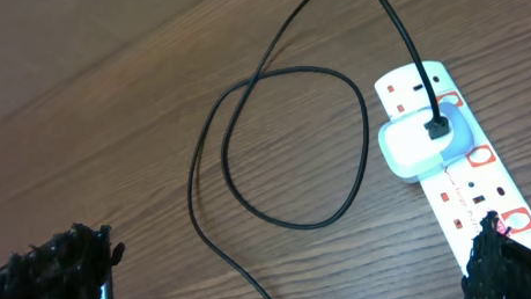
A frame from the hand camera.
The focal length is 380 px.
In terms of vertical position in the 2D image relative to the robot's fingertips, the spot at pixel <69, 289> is further down.
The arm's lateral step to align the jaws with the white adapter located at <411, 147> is 93 millimetres right.
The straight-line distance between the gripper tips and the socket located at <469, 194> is 246 millimetres.
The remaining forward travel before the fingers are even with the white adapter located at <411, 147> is 185 millimetres.
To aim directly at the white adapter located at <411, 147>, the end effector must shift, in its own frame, down.
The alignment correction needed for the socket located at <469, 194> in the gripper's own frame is 139 millimetres right and 112 millimetres down.
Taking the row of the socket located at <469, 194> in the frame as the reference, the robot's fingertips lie below it.
